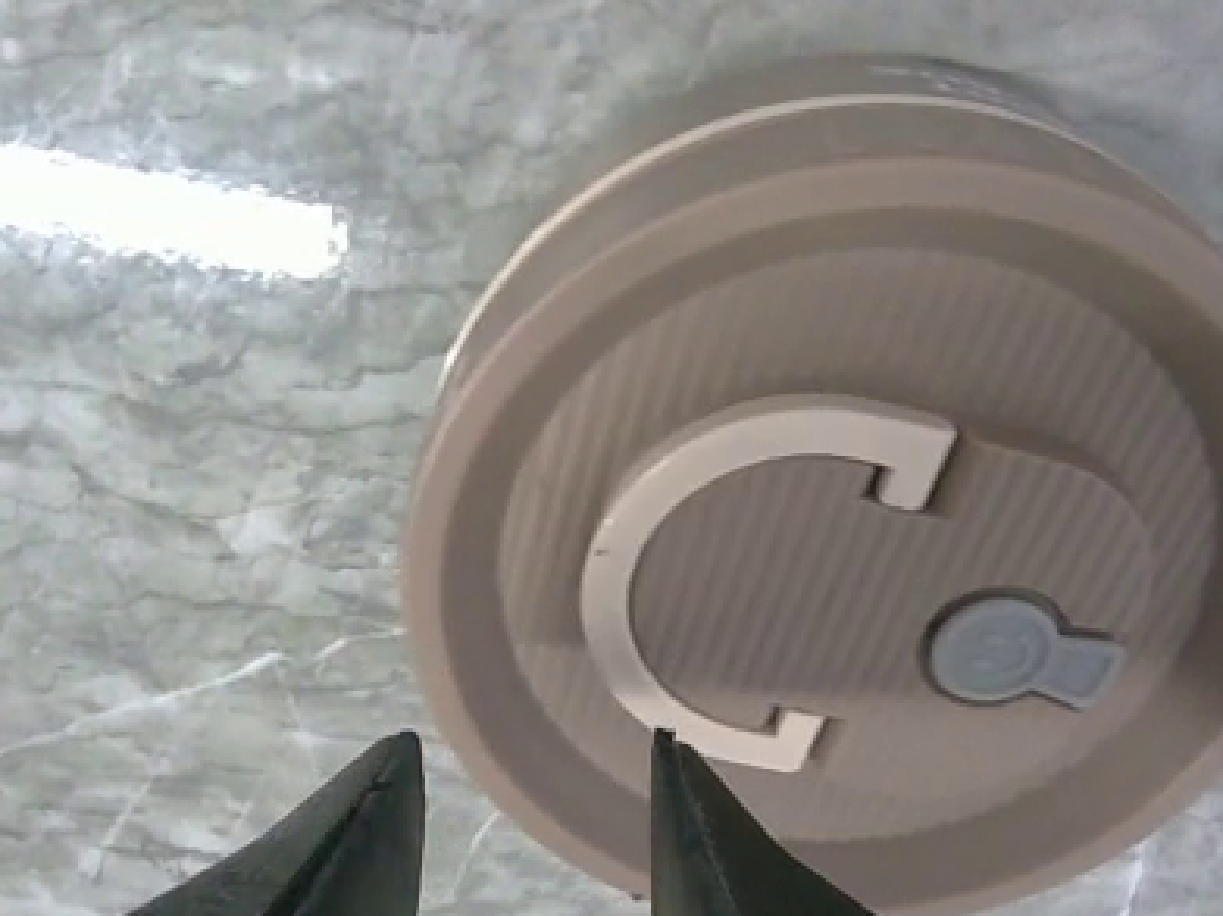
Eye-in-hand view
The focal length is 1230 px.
The brown lid at pixel (880,461) — how wide is it in reality? No need to be exact.
Close to 112 millimeters.

What's the depth to the brown lid at pixel (880,461)? No need to be exact.
The brown lid at pixel (880,461) sits about 142 millimeters away.

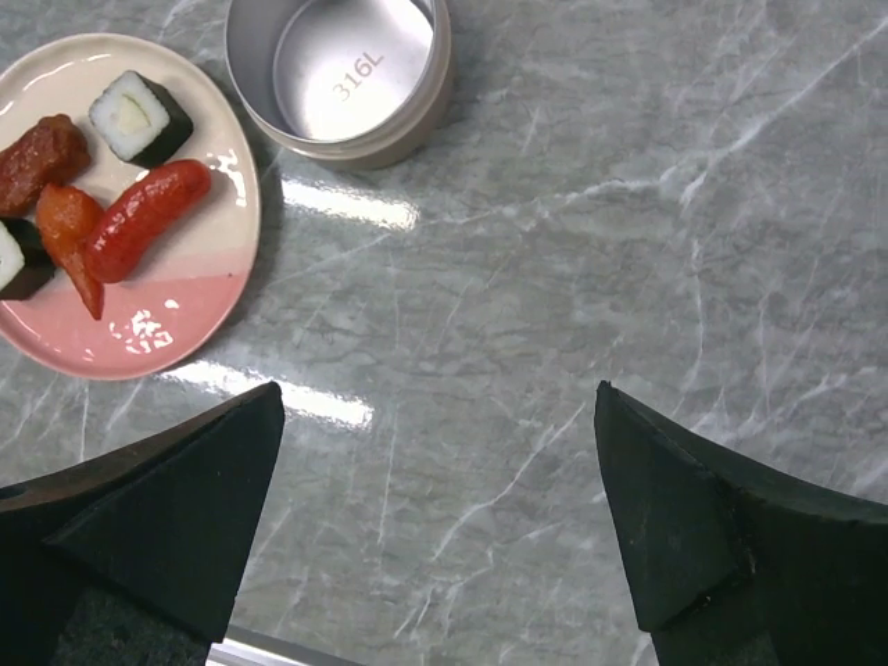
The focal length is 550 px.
What's the depth to the pink-and-cream plate? No need to be exact.
The pink-and-cream plate sits about 335 millimeters away.

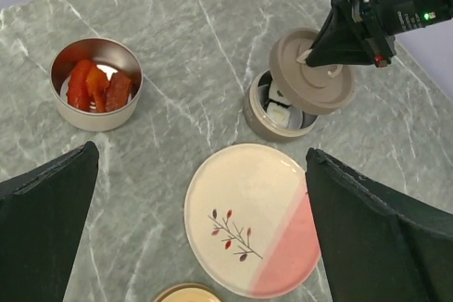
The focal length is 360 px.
What's the depth to the food at pixel (90,85)? No need to be exact.
The food at pixel (90,85) sits about 482 millimeters away.

